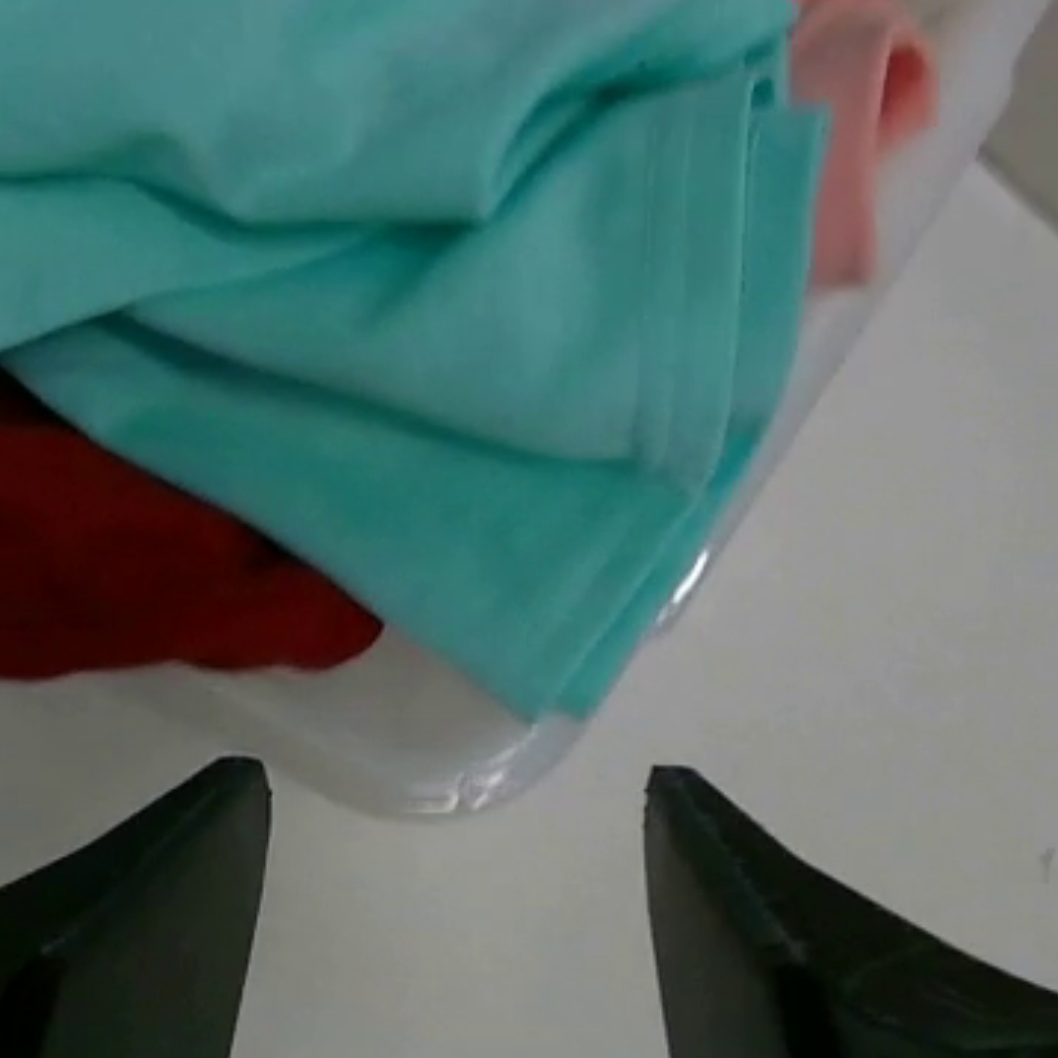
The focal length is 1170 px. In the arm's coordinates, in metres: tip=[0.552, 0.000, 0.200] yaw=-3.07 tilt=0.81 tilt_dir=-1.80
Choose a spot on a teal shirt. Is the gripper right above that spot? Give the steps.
Teal shirt: at (400, 240)
Spot straight below the gripper: (287, 640)
Offset right in the picture: about 0.008 m
Offset up in the picture: about 0.082 m
Picture right, in the arm's axes = (cos(yaw), sin(yaw)) = (cos(-3.07), sin(-3.07)) = (-0.997, -0.072)
Picture up, in the arm's axes = (-sin(yaw), cos(yaw)) = (0.072, -0.997)
Move = offset right * picture right + offset up * picture up = 0.008 * (-0.997, -0.072) + 0.082 * (0.072, -0.997) = (-0.002, -0.082) m
Goal = tip + move = (0.552, 0.000) + (-0.002, -0.082) = (0.550, -0.082) m
Length of the move = sqrt((-0.002)^2 + (-0.082)^2) = 0.082 m
Lined up (within 0.02 m)? 0.082 >= 0.02, so no
